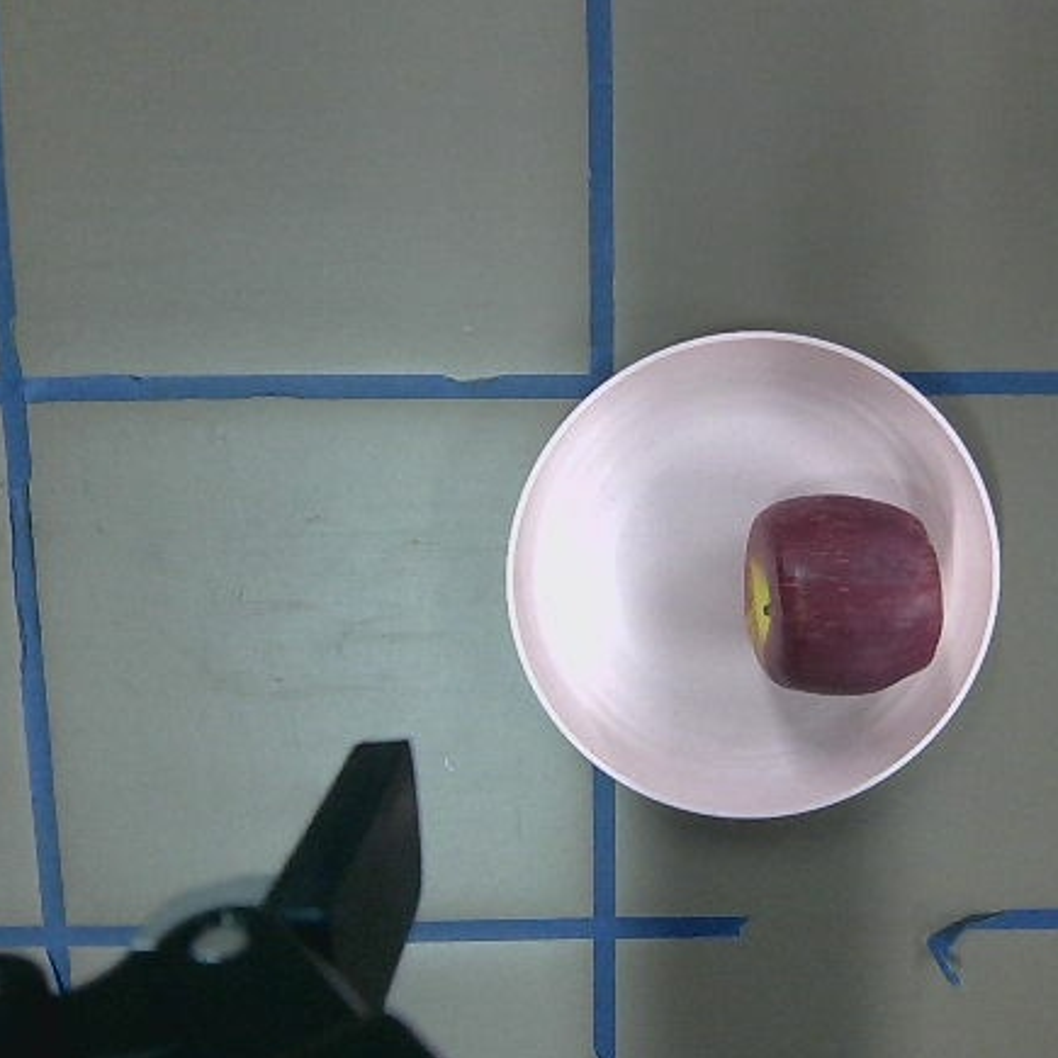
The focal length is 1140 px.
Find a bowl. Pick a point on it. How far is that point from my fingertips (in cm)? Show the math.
Where the fingertips would meet: pixel (756, 770), depth ≈ 15.9 cm
Bowl: pixel (645, 492), depth ≈ 46.3 cm
Ahead = object depth − fingertip depth = 46.3 − 15.9 = 30.4 cm
Right of the fingertips ≈ -2.3 cm
Down from the fingertips ≈ -3.9 cm
Distance = √(ahead² + right² + down²) = √(30.4² + (-2.3)² + (-3.9)²) = 30.7 cm
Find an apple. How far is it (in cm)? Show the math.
Location: (840, 565)
Opposite edges: (843, 494), (843, 694)
Apparent size = 694 − 494 = 200 px
True size ≈ 7.2 cm
Distance = focal length × true size ÷ apparent size = 1140 × 7.2 ÷ 200 = 41.0 cm
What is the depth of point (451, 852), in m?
0.488
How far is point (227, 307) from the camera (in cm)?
45.3
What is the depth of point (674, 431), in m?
0.459
